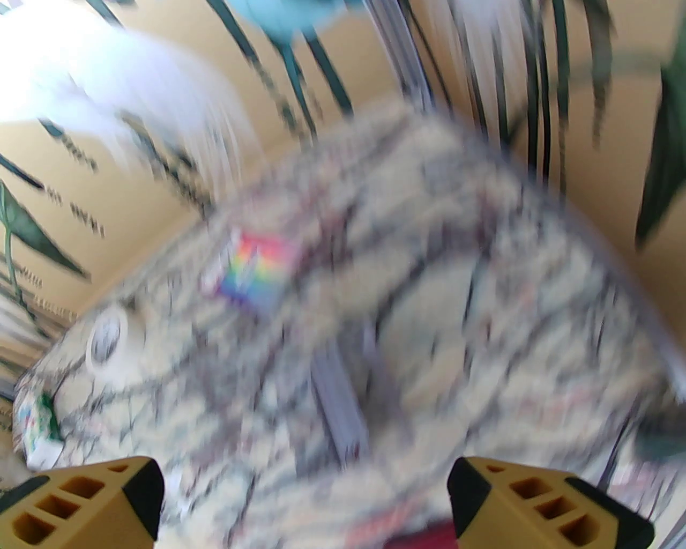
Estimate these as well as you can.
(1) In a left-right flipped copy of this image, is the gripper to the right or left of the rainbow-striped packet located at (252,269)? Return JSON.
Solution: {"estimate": "left"}
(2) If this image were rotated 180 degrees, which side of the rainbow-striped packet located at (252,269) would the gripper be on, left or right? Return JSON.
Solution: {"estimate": "left"}
